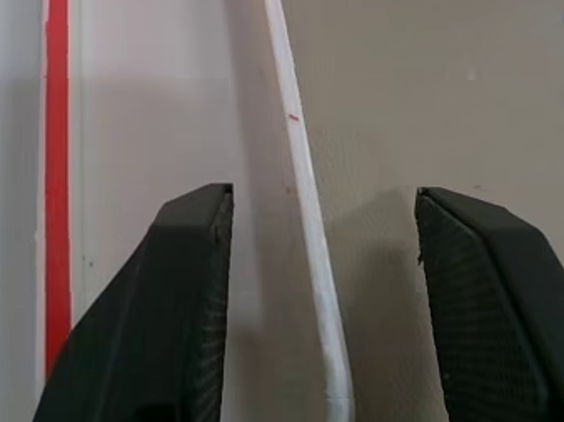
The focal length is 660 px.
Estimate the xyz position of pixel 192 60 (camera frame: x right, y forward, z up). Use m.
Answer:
(-0.018, 0.126, 0.029)

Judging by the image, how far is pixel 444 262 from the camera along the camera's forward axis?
89 mm

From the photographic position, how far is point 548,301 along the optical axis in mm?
68

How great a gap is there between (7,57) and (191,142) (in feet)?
0.142

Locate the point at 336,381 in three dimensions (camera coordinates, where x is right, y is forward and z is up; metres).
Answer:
(0.007, 0.086, -0.022)

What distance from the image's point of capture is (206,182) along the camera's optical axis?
0.117 meters

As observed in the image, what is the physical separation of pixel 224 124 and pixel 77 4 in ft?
0.140

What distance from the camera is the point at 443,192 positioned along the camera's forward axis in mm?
97

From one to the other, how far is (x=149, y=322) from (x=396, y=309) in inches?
1.77

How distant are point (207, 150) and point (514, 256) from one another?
6.2cm

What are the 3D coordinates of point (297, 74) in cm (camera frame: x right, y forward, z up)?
(0.3, 11.6, 2.5)

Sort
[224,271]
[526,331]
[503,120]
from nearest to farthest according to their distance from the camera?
[526,331] < [224,271] < [503,120]

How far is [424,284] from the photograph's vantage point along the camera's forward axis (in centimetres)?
10.3

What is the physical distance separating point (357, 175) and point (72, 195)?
0.050m

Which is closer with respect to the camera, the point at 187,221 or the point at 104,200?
the point at 187,221

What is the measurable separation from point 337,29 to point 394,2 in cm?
1.3

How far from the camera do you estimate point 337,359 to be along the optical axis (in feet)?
0.277

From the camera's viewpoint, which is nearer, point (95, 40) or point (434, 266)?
point (434, 266)

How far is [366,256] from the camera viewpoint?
0.342ft

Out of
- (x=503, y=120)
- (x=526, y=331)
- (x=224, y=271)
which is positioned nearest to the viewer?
(x=526, y=331)

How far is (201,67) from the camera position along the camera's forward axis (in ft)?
0.410

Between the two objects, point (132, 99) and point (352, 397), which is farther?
point (132, 99)

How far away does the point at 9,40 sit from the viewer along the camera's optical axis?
13.0cm
